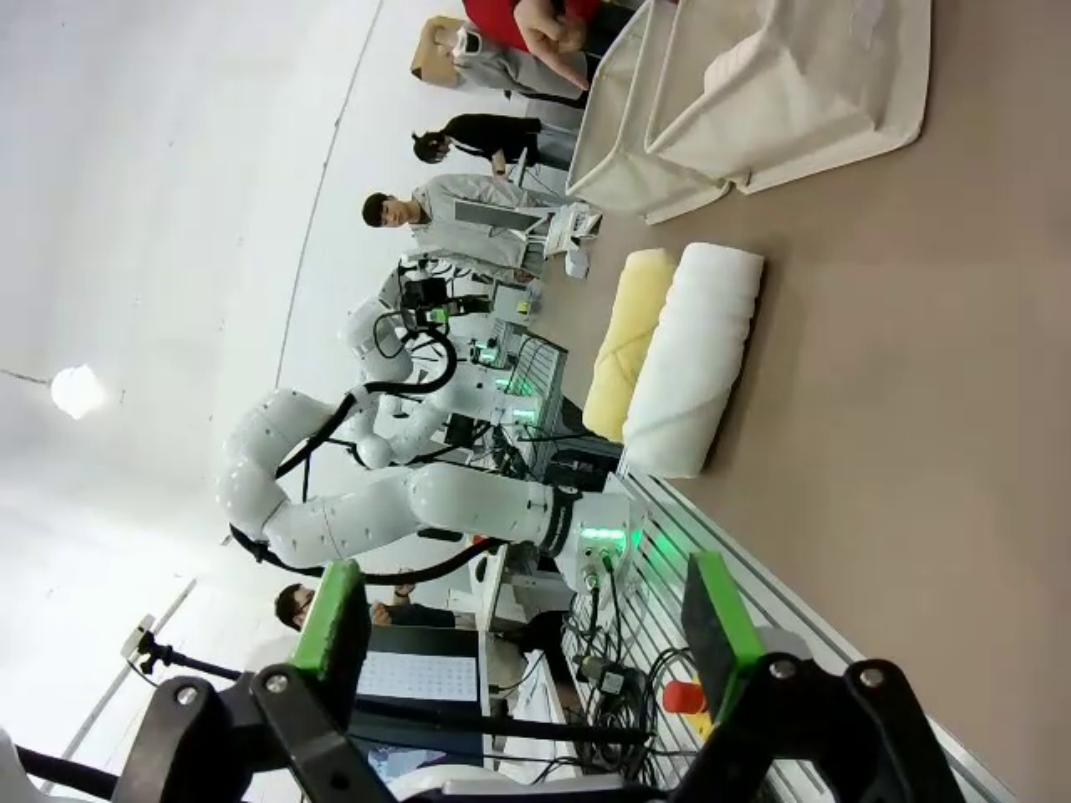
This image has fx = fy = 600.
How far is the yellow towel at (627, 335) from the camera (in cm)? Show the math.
Real span ≈ 22.4 cm
Edge pixels: (597, 434), (655, 249)
Span in pixels = sqrt((655 - 597)^2 + (434 - 249)^2) = 194 px
Distance from the camera = focal length * real span / span in pixels = 600 * 22.4 / 194 = 69.3 cm
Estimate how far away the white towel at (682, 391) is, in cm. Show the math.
Real span ≈ 21.1 cm
Edge pixels: (653, 473), (733, 249)
Span in pixels = sqrt((733 - 653)^2 + (473 - 249)^2) = 238 px
Distance from the camera = focal length * real span / span in pixels = 600 * 21.1 / 238 = 53.2 cm
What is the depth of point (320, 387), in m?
5.088
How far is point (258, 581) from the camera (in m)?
4.055
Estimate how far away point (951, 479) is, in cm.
27.2
